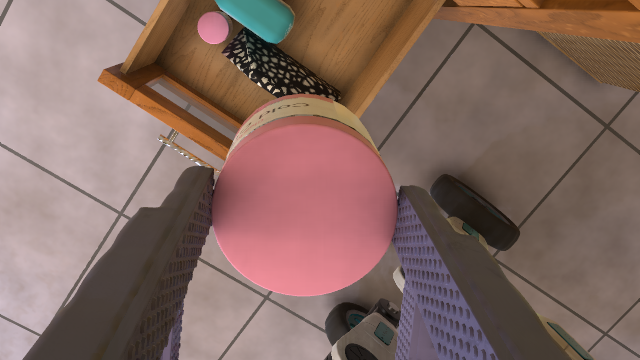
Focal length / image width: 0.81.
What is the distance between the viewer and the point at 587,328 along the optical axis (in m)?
1.367

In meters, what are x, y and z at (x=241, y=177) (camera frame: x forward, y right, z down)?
(0.195, -0.029, -0.001)

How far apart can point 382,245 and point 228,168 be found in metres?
0.067

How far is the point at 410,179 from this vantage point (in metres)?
1.212

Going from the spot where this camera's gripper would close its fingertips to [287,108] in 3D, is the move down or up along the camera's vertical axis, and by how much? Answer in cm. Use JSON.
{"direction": "up", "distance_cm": 3.9}

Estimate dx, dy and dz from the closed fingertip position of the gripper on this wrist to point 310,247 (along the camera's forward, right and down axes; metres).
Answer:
(-0.003, 0.002, 0.017)

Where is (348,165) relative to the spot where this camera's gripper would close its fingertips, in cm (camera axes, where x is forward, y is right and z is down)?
(-1.3, 1.6, -1.5)

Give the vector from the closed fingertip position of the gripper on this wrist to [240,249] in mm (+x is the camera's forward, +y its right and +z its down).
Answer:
(-4, -25, 17)

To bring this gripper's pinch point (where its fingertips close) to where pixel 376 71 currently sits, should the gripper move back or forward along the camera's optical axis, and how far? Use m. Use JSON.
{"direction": "forward", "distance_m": 0.598}

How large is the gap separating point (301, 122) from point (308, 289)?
68mm

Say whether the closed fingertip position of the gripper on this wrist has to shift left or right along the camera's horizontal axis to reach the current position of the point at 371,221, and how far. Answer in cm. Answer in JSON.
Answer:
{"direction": "right", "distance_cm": 2.6}

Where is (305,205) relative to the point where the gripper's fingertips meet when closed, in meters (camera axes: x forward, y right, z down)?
(-0.009, 0.000, 0.000)

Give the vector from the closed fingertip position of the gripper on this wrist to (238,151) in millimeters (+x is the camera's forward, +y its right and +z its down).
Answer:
(-16, -24, -20)

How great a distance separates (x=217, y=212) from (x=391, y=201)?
0.066 meters

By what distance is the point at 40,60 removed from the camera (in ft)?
3.577

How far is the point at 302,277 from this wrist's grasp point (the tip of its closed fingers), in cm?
2.9

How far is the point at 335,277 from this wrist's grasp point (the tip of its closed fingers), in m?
0.032

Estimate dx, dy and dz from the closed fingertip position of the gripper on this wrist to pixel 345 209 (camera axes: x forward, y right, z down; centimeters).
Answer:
(-0.7, 1.6, 0.2)

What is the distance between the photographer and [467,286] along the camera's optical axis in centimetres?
13.4

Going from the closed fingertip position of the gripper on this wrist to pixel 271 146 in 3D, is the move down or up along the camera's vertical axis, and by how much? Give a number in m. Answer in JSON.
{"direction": "up", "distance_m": 0.022}
